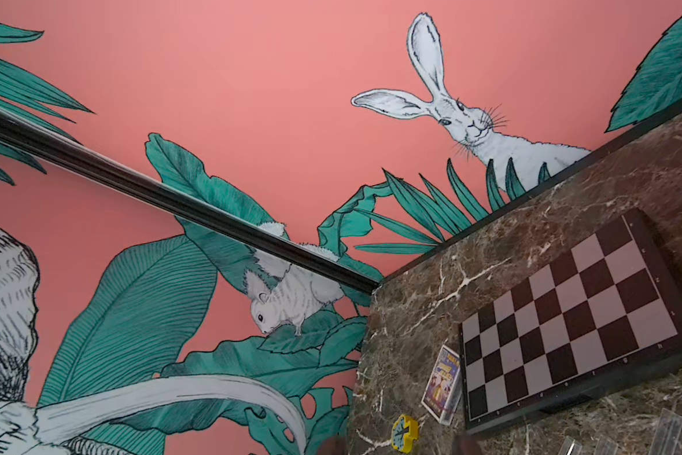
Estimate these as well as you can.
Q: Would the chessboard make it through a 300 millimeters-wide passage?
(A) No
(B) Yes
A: B
